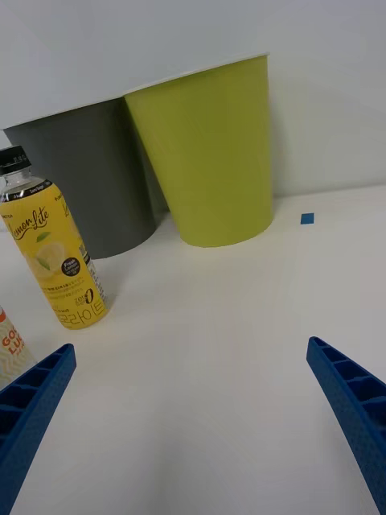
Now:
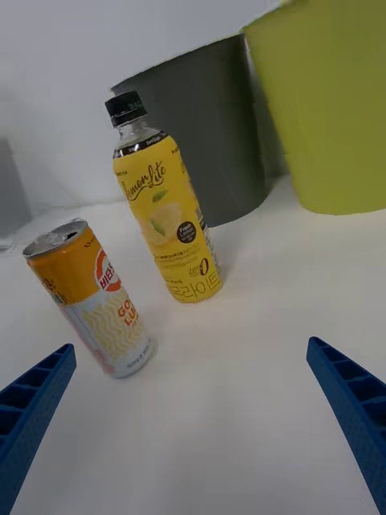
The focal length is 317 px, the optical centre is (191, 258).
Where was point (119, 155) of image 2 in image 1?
[5, 200]
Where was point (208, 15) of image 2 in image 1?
[100, 72]
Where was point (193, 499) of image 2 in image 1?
[64, 493]
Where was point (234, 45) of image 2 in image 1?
[117, 105]
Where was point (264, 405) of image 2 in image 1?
[130, 407]
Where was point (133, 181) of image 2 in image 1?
[19, 223]
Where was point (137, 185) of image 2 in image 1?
[22, 227]
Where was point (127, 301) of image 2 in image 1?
[12, 331]
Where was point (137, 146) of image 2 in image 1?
[22, 193]
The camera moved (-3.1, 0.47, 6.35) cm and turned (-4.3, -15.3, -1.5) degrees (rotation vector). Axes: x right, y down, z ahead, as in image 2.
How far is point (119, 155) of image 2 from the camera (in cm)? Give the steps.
In image 1: (5, 200)
Lens distortion: small
Corrected for the turn = (5, 200) rotated by (4.3, 15.3, 1.5) degrees = (105, 179)
Shift in y = 179 - 155 = 24 px
Pixels from centre = 179 - 258 = -79 px
Depth = (focal length * move down - pixels from centre * move ahead) / shift = (317 * 0.47 - (-79) * 6.35) / 24 = (148.99 - (-501.65)) / 24 = 650.64 / 24 = 27.1 cm
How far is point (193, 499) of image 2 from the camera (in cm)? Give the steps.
In image 1: (64, 493)
Lens distortion: small
Corrected for the turn = (64, 493) rotated by (4.3, 15.3, 1.5) degrees = (153, 442)
Shift in y = 442 - 499 = -57 px
Pixels from centre = 442 - 258 = 184 px
Depth = (focal length * move down - pixels from centre * move ahead) / shift = (317 * 0.47 - 184 * 6.35) / (-57) = (148.99 - 1168.4) / (-57) = -1019.41 / (-57) = 17.9 cm
